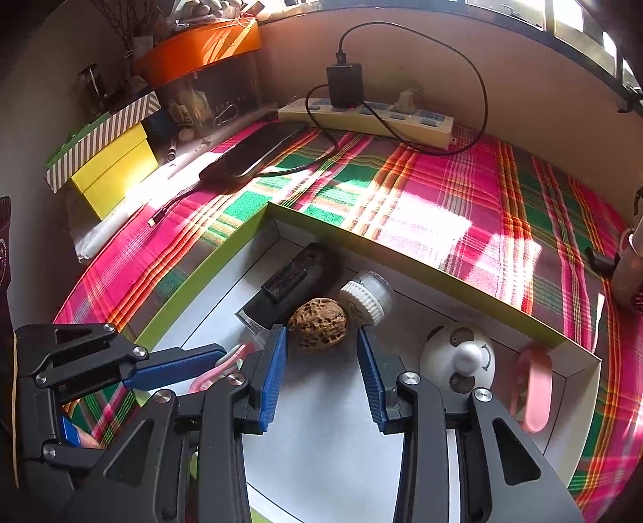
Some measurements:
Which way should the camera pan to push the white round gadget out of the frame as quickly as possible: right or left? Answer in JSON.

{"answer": "left"}

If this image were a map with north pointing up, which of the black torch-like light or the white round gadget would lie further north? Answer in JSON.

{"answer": "the black torch-like light"}

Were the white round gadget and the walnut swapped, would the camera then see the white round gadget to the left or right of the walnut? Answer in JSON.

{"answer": "left"}

